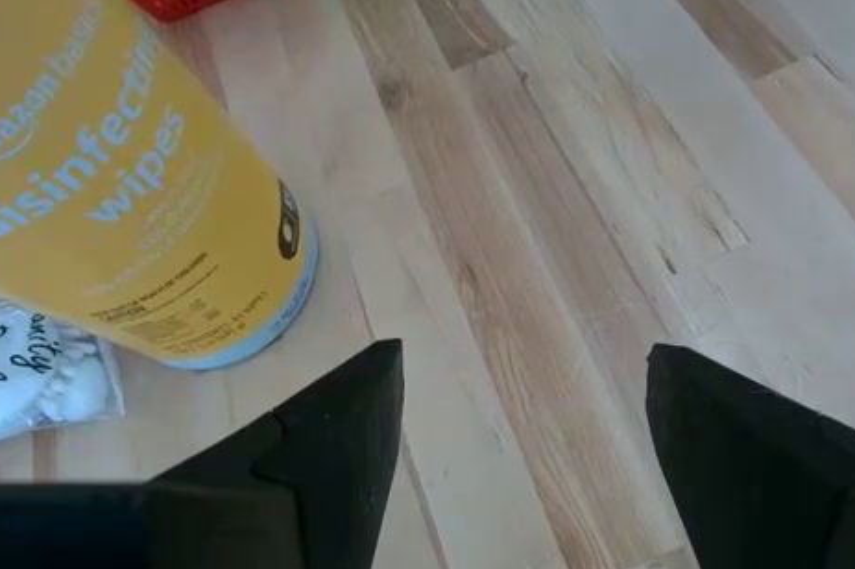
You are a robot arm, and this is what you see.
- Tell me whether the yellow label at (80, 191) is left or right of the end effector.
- My answer: left.
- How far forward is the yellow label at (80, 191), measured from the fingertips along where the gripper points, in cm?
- About 7.2 cm.
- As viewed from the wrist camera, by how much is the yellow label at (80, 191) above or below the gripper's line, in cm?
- Around 1.3 cm up, I think.
